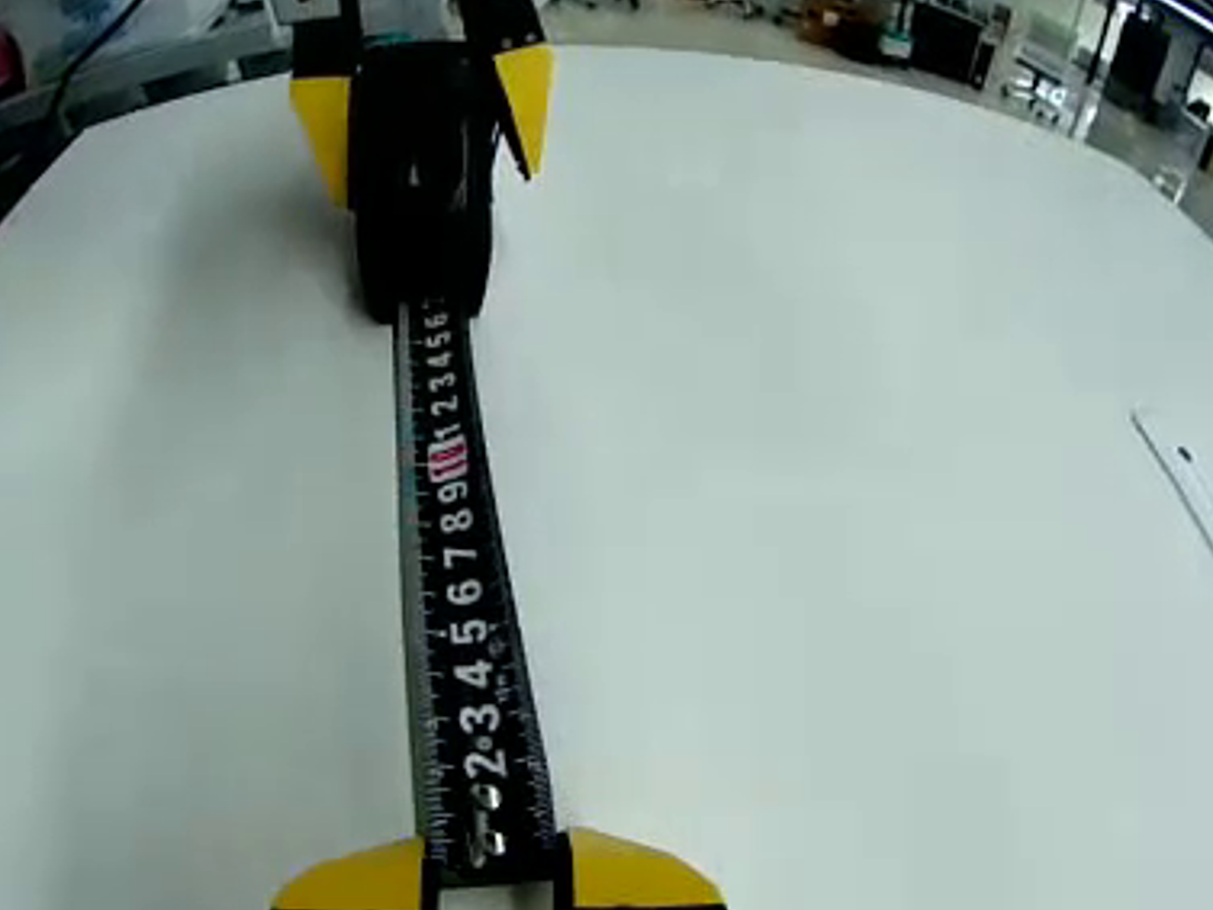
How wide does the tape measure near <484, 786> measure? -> About 2 centimeters.
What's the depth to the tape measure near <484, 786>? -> About 12 centimeters.
